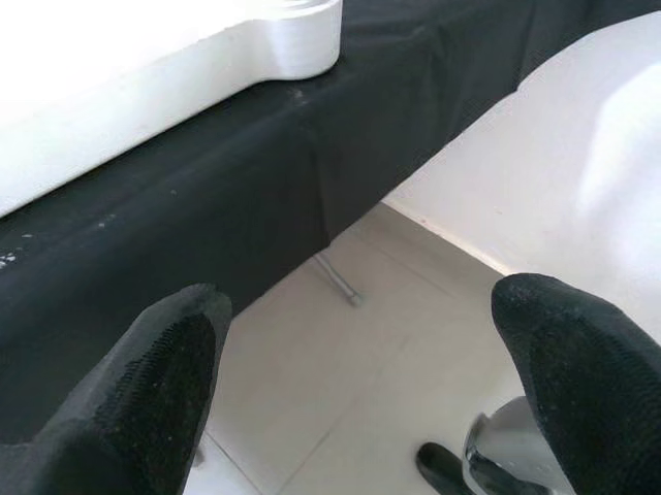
Of the point at x=109, y=362 and the point at x=351, y=163, nearest the camera position is the point at x=109, y=362.
From where the picture was taken, the point at x=333, y=390 is about 876 millimeters away.
In this image, the point at x=305, y=220 is behind the point at x=215, y=368 by roughly 169 millimeters.
In this image, the depth of the point at x=353, y=112 is roughly 250 millimeters.
The distance between the lens and the point at x=318, y=158 is 245 millimeters.
